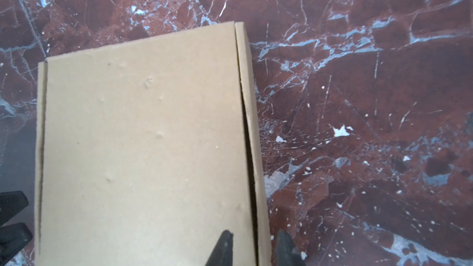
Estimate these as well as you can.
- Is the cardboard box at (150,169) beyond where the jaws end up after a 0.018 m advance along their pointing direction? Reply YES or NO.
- YES
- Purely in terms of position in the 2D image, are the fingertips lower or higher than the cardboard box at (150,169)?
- Lower
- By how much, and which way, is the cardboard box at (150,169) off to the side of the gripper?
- Left 0.066 m
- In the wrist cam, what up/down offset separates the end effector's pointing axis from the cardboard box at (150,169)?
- Up 0.010 m
